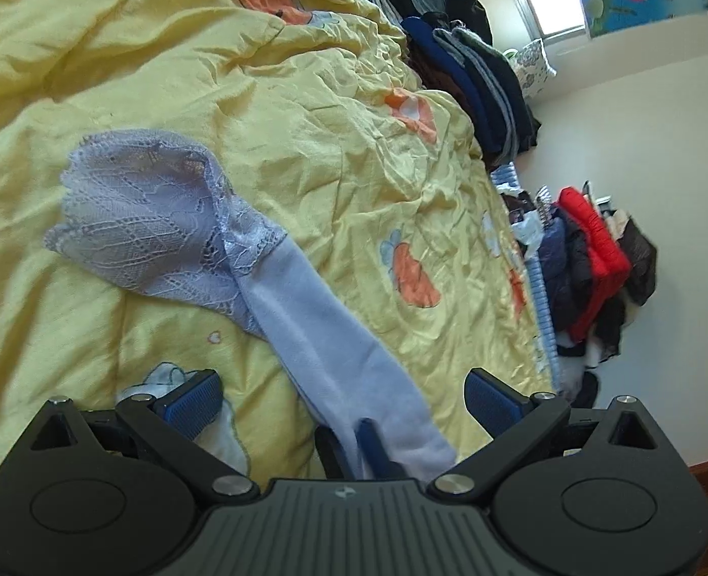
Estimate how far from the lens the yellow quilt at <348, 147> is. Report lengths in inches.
That's 9.4 inches.

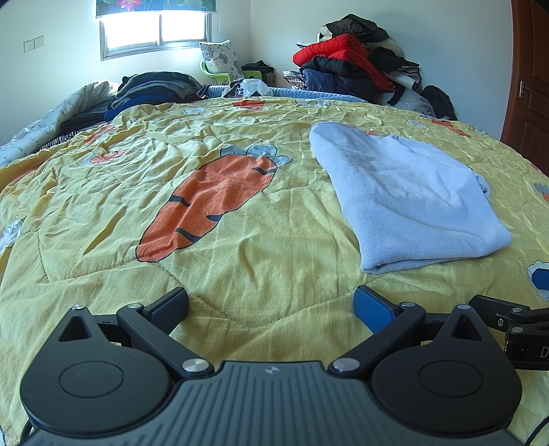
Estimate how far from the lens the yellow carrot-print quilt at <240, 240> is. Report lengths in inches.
That's 7.4 inches.

